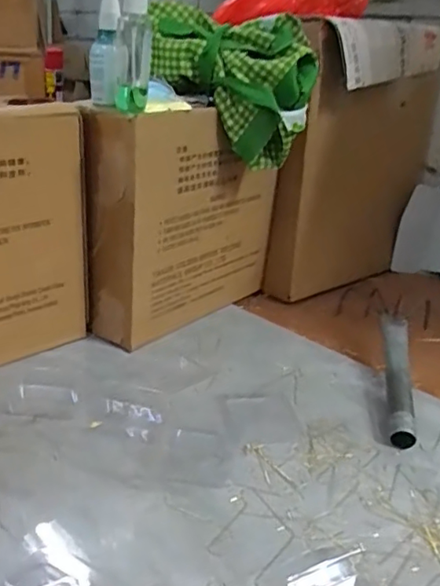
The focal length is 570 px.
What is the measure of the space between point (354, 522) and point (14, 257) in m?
0.41

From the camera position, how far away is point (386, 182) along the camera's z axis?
0.93 m

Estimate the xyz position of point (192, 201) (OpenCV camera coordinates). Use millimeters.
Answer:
(-33, -109, 676)

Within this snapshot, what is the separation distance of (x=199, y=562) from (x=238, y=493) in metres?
0.08

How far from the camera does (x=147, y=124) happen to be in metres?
0.57

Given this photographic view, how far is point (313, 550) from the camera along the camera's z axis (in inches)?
17.18

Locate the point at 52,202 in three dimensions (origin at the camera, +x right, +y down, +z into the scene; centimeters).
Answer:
(-18.0, -9.7, 59.4)

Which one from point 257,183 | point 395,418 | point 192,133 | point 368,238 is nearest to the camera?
point 395,418

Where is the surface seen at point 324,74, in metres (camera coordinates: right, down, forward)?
(0.133, -0.284, 0.750)

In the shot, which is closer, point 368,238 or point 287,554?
point 287,554

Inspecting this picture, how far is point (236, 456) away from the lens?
52.6cm

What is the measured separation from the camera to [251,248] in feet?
2.69

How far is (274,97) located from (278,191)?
19.4cm

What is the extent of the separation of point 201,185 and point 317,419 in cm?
29.7

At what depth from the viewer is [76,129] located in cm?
58.8

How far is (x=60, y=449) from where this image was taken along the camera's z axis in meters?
0.51

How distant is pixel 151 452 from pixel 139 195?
0.27 m

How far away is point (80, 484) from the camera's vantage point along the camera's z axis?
0.47 metres

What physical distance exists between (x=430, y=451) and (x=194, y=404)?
23.1cm

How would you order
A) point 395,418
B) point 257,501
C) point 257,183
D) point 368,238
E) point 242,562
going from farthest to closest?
1. point 368,238
2. point 257,183
3. point 395,418
4. point 257,501
5. point 242,562

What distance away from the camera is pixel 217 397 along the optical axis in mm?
608

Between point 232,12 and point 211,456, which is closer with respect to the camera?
point 211,456

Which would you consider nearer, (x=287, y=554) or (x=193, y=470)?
(x=287, y=554)
